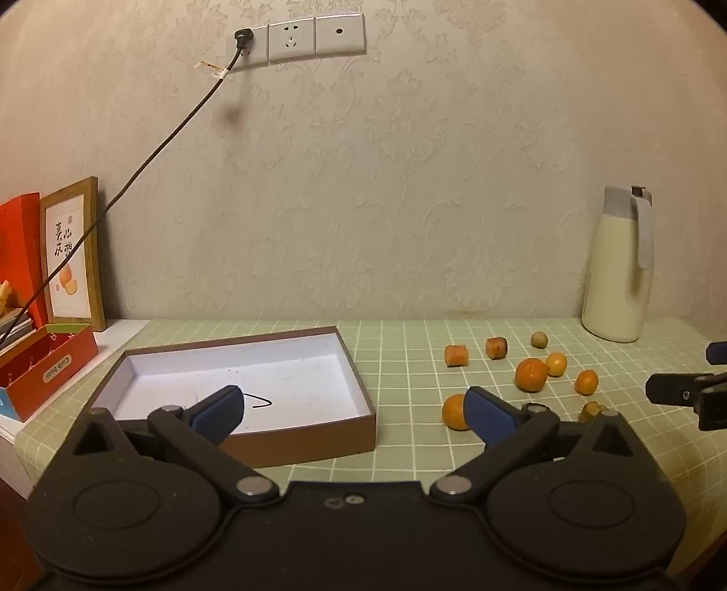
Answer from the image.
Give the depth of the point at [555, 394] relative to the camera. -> 37.0 centimeters
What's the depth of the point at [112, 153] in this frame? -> 55.3 centimeters
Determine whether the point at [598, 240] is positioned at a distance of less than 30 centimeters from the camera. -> no
